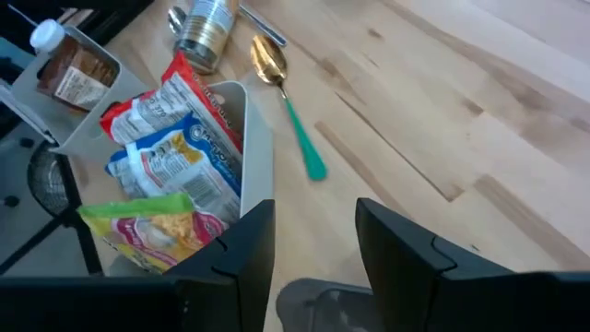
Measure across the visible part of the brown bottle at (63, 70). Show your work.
Actual size ≈ 7.3 cm
Endpoints: (47, 94), (81, 45)
Apparent size = √((81 - 47)² + (94 - 45)²) = 60 px
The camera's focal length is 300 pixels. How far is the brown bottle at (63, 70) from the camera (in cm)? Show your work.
Depth = focal length · actual size / apparent size = 300 · 7.3 / 60 = 36.5 cm
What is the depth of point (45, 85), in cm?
33.5
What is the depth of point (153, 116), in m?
0.288
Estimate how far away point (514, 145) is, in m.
0.269
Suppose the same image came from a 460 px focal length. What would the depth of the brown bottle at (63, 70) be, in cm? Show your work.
Depth = focal length · actual size / apparent size = 460 · 7.3 / 60 = 56.0 cm
